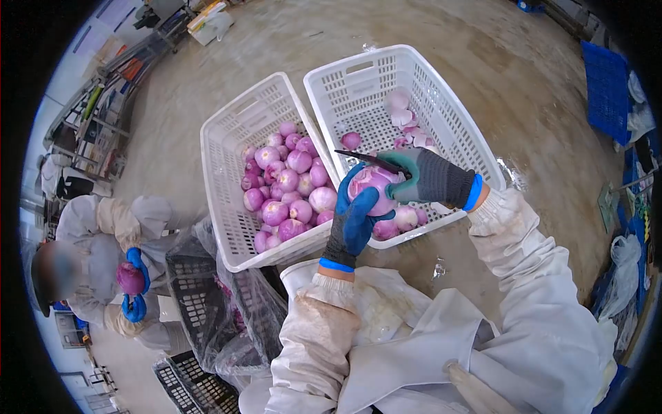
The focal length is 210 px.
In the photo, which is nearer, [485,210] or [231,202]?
[485,210]

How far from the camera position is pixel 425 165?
0.860 ft

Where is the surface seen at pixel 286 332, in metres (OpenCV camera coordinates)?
(-0.087, 0.170, 0.277)

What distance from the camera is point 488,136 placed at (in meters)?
0.84

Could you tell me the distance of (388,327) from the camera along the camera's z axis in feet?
1.12

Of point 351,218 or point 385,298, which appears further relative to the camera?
point 385,298

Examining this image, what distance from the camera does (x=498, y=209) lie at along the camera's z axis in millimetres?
227

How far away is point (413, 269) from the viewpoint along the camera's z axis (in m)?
0.77

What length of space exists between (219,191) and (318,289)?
580mm

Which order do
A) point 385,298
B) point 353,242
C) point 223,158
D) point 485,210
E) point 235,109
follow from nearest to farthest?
point 485,210, point 353,242, point 385,298, point 235,109, point 223,158

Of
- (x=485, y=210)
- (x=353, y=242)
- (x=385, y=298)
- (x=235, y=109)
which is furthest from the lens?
(x=235, y=109)

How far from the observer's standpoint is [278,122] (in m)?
0.89

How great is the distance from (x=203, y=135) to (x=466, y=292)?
1284mm

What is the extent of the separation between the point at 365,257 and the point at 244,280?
442 millimetres

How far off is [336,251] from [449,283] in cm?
67.5

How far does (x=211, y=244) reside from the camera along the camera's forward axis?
2.016 ft

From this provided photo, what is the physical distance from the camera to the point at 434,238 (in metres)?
0.77

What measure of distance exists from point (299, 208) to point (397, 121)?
0.55 meters

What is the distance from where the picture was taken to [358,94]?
774 mm

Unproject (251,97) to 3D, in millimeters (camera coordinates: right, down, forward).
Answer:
(-365, -472, 676)

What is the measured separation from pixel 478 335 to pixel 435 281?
56.5 centimetres

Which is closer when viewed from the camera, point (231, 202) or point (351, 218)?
point (351, 218)

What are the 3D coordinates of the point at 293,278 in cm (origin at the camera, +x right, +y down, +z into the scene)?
(-9.3, 10.9, 36.8)
